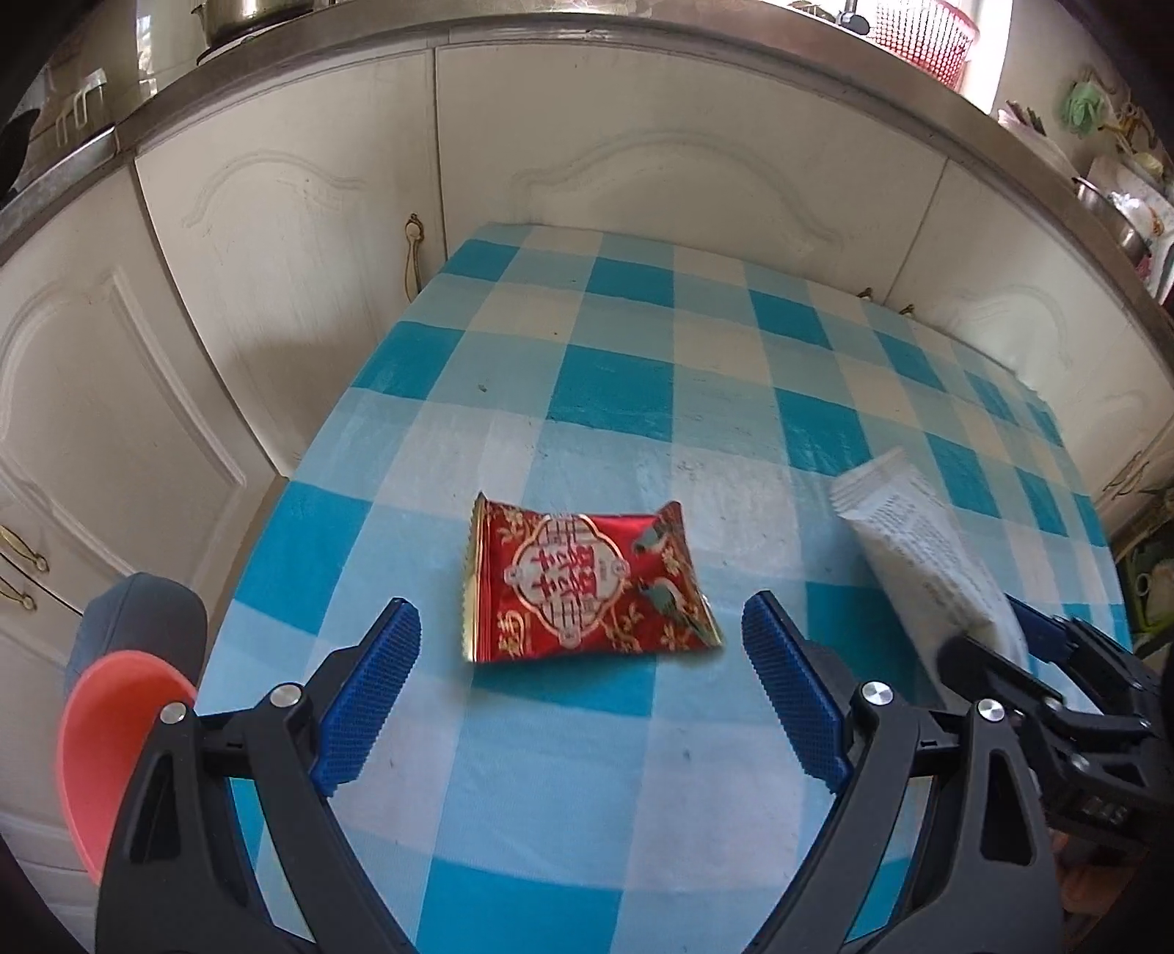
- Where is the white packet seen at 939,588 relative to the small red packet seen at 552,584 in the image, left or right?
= right
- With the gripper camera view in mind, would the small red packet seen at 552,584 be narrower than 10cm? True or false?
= true
